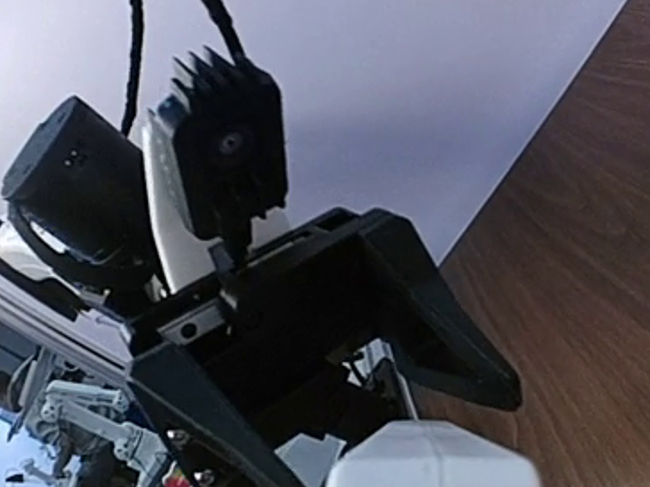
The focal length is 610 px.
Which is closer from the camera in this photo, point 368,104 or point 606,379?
point 606,379

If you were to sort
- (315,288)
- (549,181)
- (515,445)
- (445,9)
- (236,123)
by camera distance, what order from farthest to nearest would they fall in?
(445,9)
(549,181)
(515,445)
(315,288)
(236,123)

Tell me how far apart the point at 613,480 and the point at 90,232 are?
34.5 cm

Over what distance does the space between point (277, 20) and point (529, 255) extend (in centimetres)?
38.9

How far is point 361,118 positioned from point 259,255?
1.740 ft

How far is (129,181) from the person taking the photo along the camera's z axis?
246 millimetres

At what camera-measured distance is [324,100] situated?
713 mm

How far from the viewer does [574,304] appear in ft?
1.570

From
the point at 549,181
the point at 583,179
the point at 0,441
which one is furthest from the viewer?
the point at 0,441

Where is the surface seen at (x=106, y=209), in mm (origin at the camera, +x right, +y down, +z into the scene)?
(-91, -12, 243)

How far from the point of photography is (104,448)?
3.542 m

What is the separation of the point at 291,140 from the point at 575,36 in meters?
0.385

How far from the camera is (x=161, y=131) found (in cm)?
16.3

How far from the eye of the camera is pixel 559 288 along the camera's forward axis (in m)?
0.506

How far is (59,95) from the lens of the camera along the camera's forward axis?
69.2 cm

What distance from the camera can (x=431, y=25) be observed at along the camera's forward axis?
26.87 inches

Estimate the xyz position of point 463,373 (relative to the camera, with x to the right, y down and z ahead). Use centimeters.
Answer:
(4.4, 4.3, 19.3)

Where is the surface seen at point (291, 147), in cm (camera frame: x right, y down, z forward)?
(-4.1, -11.7, 73.3)

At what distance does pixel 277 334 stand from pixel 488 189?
611mm

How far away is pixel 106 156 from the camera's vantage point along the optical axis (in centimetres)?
24.0

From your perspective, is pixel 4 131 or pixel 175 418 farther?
pixel 4 131

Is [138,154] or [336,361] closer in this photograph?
[336,361]

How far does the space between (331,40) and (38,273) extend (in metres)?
0.421
